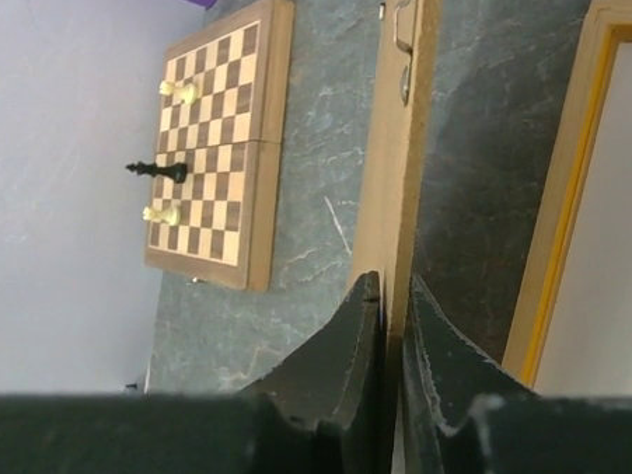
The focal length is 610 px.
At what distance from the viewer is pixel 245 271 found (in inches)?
23.19

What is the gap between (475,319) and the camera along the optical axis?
0.378m

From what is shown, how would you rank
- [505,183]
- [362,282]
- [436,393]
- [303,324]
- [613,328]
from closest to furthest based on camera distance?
1. [436,393]
2. [362,282]
3. [613,328]
4. [505,183]
5. [303,324]

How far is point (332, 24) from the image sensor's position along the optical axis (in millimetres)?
538

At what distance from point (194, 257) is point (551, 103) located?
45.2 cm

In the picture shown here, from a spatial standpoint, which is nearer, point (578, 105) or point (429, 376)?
point (429, 376)

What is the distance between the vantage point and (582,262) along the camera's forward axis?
0.315 metres

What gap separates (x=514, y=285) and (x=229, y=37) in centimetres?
44.1

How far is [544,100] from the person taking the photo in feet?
1.126

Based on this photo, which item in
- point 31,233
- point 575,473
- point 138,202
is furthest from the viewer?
point 138,202

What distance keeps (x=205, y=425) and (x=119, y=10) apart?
0.852 meters

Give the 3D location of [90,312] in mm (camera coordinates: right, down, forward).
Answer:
(-300, 100, 867)

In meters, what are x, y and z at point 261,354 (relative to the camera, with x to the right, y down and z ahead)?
(-0.050, 0.113, 0.602)

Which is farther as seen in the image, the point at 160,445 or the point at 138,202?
the point at 138,202

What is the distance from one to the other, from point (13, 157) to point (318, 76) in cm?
43.2

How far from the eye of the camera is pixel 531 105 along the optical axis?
0.351 metres

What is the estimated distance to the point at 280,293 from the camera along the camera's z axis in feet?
1.903

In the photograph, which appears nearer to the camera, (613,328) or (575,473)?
(575,473)

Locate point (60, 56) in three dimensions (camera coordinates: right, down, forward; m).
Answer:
(-0.309, -0.222, 0.777)

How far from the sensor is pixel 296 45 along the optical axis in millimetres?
589

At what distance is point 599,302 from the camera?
1.001 feet

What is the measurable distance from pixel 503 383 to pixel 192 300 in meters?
0.690

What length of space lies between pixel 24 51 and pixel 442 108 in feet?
1.853
